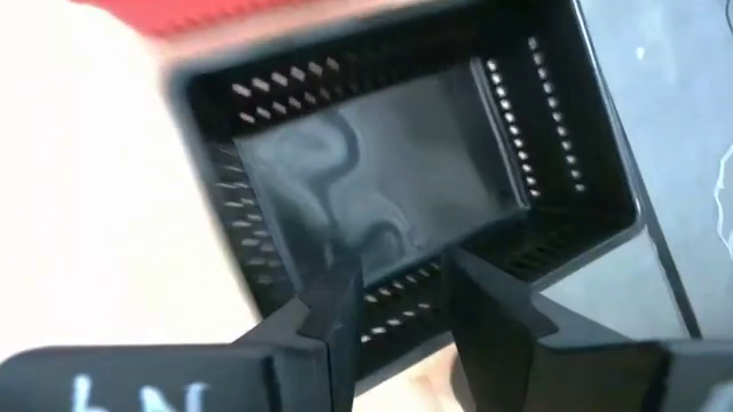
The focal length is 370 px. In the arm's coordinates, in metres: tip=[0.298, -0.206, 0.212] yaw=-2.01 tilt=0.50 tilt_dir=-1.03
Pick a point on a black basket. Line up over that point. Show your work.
Black basket: at (389, 195)
Spot straight below the gripper: (304, 241)
Error right in the image ≈ 0.073 m
Error up in the image ≈ 0.040 m
Image right, in the arm's axes = (cos(yaw), sin(yaw)) = (cos(-2.01), sin(-2.01)) = (-0.425, -0.905)
Image up, in the arm's axes = (-sin(yaw), cos(yaw)) = (0.905, -0.425)
Move = error right * image right + error up * image up = 0.073 * (-0.425, -0.905) + 0.040 * (0.905, -0.425) = (0.005, -0.083) m
New position = tip + move = (0.298, -0.206) + (0.005, -0.083) = (0.303, -0.289) m
Distance to move = sqrt(0.005^2 + (-0.083)^2) = 0.083 m
Lined up before moving (within 0.02 m)? 0.083 >= 0.02, so no
